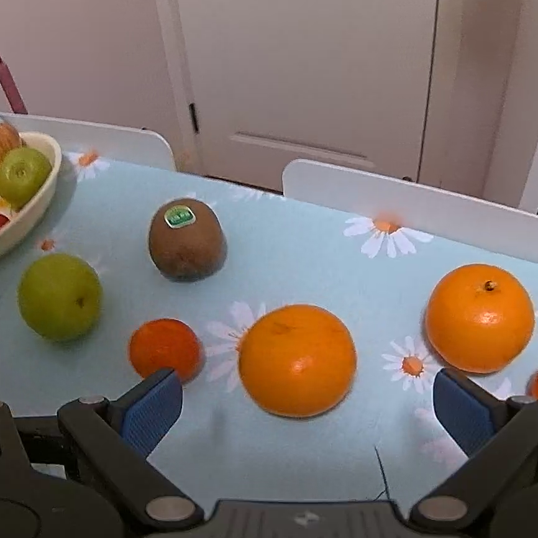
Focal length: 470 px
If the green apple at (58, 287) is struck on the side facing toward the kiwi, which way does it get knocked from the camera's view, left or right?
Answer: Left.
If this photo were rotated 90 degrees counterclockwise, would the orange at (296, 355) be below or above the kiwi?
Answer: Above.
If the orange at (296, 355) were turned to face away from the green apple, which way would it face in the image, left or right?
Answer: Right.
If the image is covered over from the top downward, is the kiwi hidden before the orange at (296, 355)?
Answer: Yes.
